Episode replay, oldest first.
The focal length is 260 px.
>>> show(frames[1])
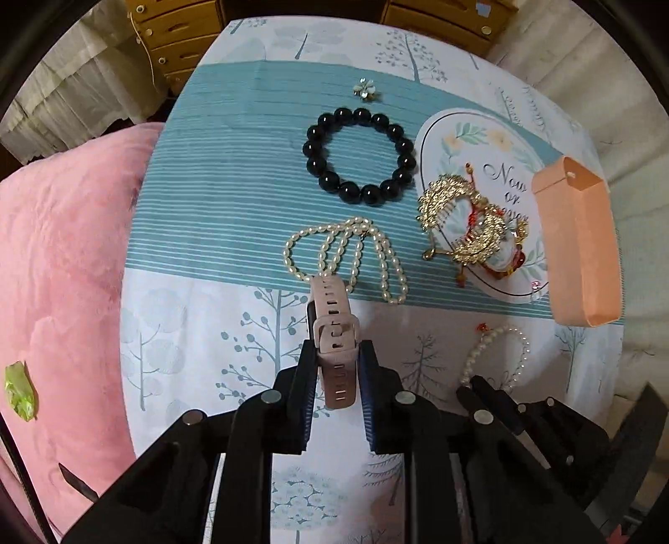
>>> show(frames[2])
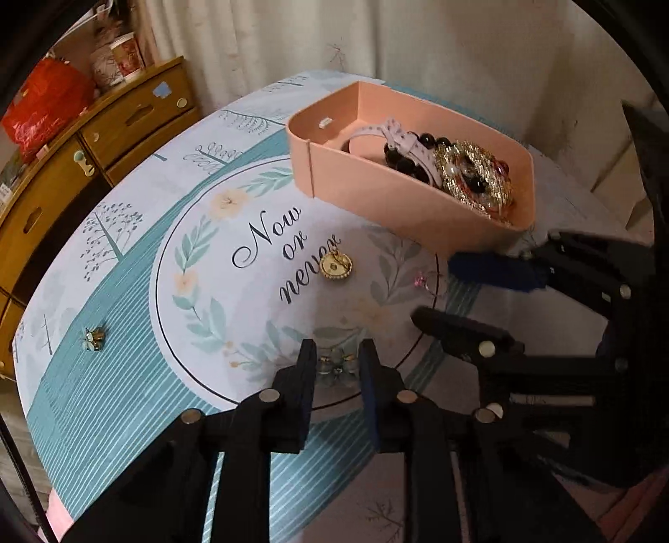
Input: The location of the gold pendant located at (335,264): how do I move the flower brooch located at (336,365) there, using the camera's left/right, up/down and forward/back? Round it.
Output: Left 0 in; up 2 in; forward 1 in
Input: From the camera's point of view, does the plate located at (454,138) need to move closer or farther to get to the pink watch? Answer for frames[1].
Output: Closer
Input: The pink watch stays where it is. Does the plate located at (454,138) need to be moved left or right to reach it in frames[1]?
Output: Left
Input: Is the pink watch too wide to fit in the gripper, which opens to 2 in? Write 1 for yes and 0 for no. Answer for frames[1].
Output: 0
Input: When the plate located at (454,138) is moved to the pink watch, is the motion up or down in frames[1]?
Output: Down
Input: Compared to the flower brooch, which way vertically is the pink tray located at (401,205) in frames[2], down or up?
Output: Up
